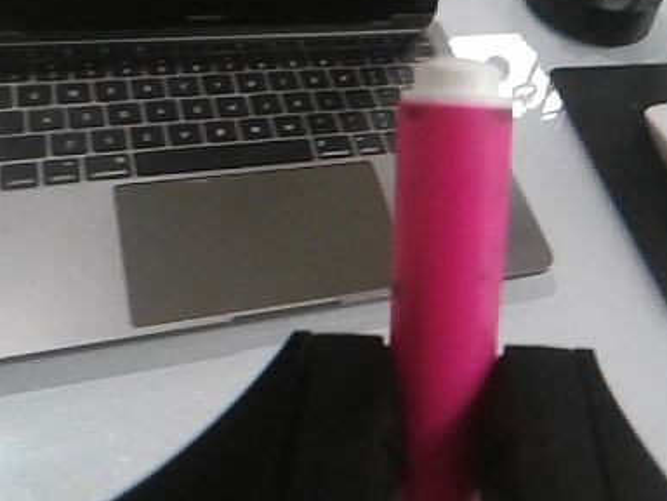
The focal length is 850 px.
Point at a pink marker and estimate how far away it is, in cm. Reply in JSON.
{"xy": [452, 120], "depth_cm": 9.9}
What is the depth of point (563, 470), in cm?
8.8
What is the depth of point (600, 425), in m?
0.097
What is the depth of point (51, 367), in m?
0.373
